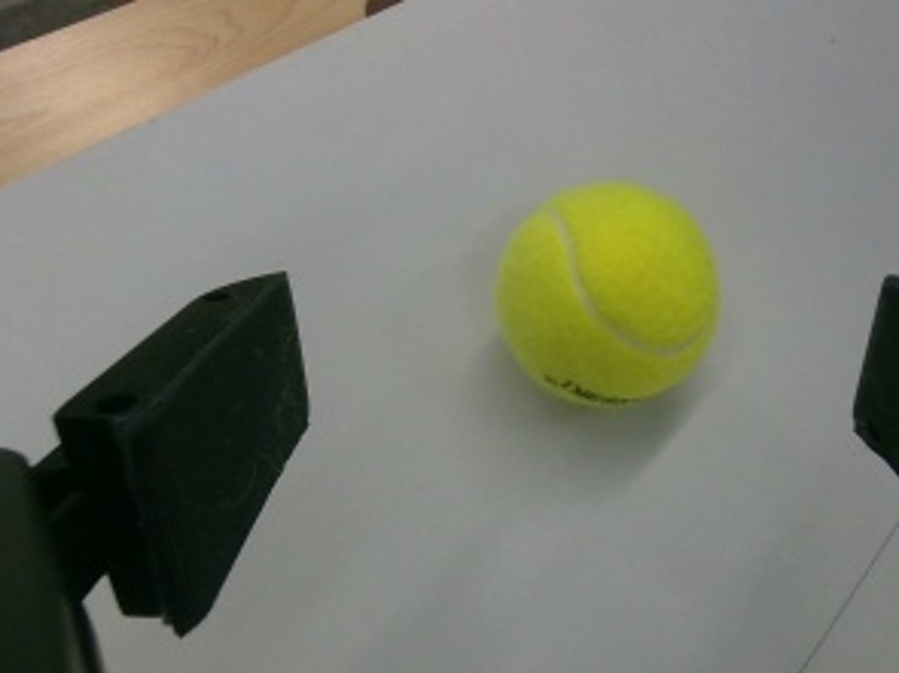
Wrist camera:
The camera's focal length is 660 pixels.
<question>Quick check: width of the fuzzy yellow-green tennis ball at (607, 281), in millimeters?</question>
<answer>61</answer>
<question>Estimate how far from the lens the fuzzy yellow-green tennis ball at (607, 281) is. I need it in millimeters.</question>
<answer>170</answer>
